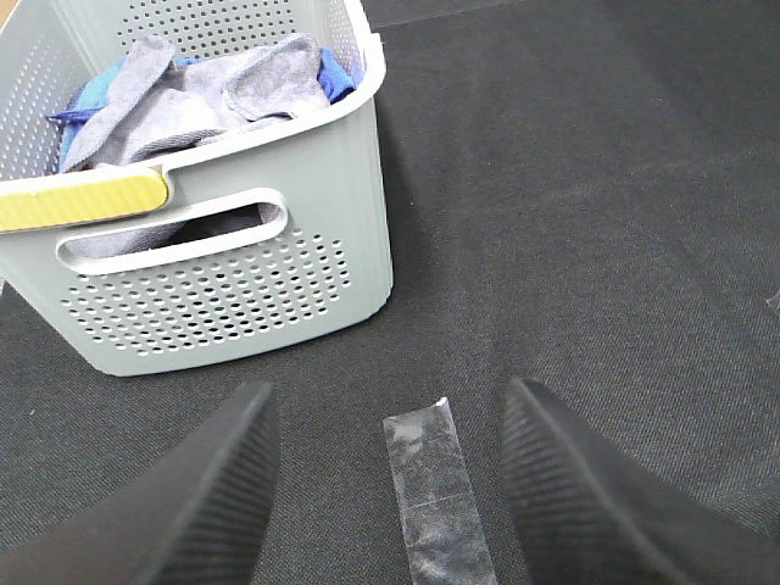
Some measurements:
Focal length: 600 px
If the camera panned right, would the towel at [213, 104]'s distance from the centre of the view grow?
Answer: yes
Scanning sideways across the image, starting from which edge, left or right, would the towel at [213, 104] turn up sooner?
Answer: left
